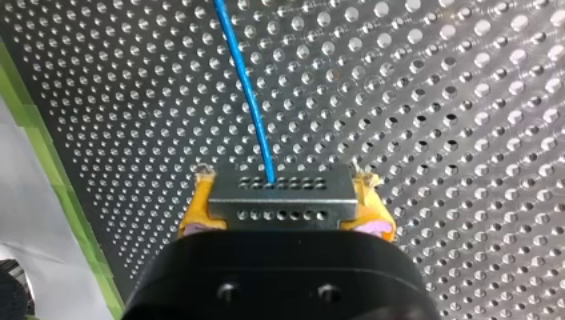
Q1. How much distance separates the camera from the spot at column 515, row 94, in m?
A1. 0.257 m.

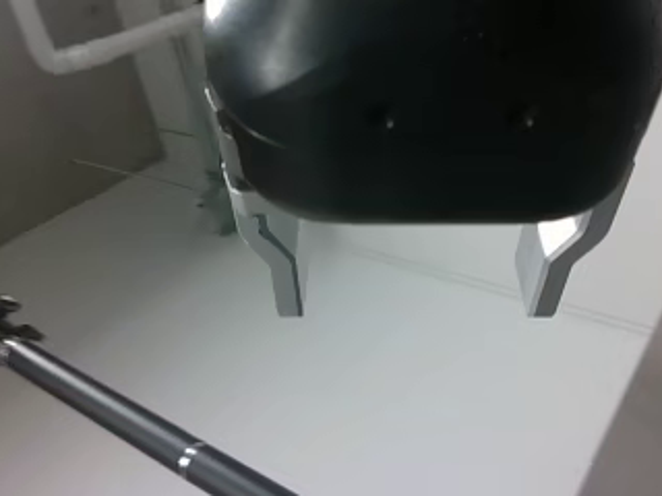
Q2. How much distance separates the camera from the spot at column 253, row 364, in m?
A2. 1.579 m.

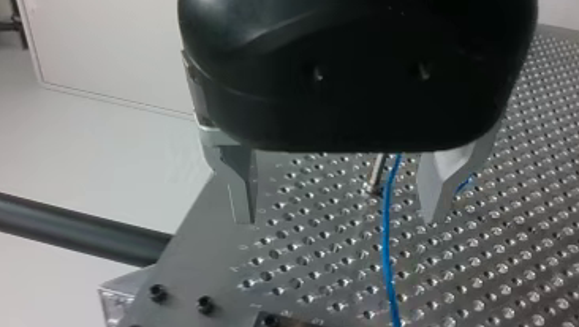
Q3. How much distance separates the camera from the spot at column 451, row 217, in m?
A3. 0.386 m.

